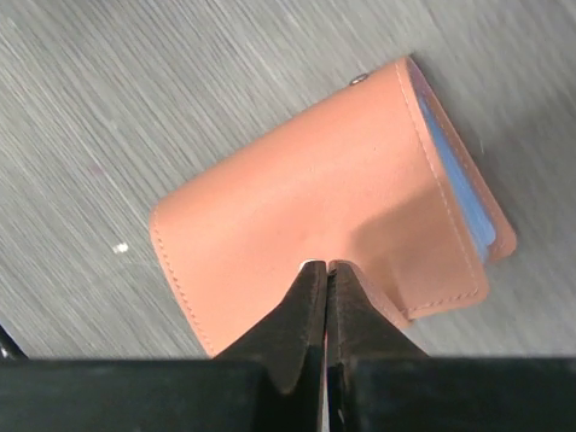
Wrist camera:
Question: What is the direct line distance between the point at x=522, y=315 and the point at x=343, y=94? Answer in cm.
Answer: around 10.0 cm

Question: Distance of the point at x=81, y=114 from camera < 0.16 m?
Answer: no

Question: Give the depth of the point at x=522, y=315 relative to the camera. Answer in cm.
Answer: around 17.8 cm

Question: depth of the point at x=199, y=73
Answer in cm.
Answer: around 19.2 cm

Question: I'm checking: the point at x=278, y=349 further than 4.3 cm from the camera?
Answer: yes

